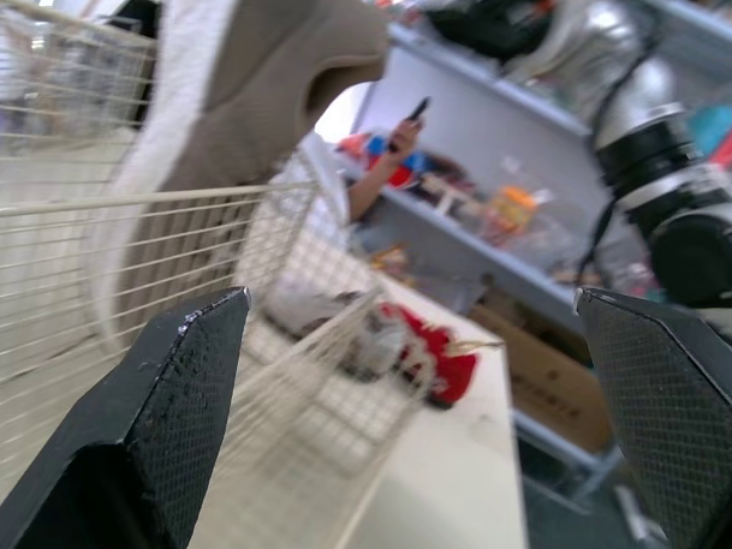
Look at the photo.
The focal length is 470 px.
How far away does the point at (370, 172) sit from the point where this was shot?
49.5 inches.

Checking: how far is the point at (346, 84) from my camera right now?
10.4 inches.

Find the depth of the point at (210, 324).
3.2 inches.

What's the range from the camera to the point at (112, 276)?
10.4 inches.

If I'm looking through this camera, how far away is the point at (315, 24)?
9.3 inches.

